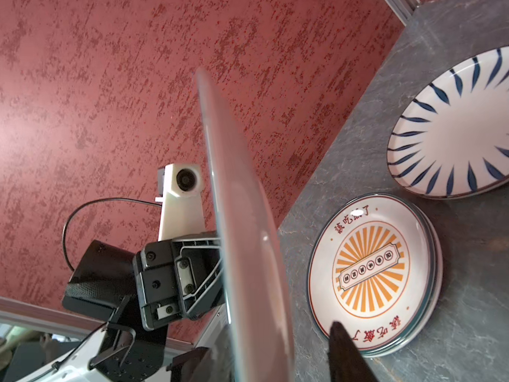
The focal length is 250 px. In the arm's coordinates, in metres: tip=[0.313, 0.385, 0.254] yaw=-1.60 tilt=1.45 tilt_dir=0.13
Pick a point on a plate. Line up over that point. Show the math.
Plate: pixel (487, 118)
Going straight down, the gripper lands: below the picture
Offset right in the picture ≈ 0.141 m
Offset up in the picture ≈ 0.246 m
Picture right, in the arm's axes = (cos(yaw), sin(yaw)) = (cos(-1.60), sin(-1.60)) = (-0.029, -1.000)
Picture up, in the arm's axes = (-sin(yaw), cos(yaw)) = (1.000, -0.029)
Move = offset right · picture right + offset up · picture up = 0.141 · (-0.029, -1.000) + 0.246 · (1.000, -0.029) = (0.242, -0.148) m
Goal = tip + move = (0.313, 0.385) + (0.242, -0.148) = (0.555, 0.237) m
Distance to move = √(0.242² + (-0.148)²) = 0.284 m
Lined up already (within 0.02 m)? 0.284 ≥ 0.02, so no
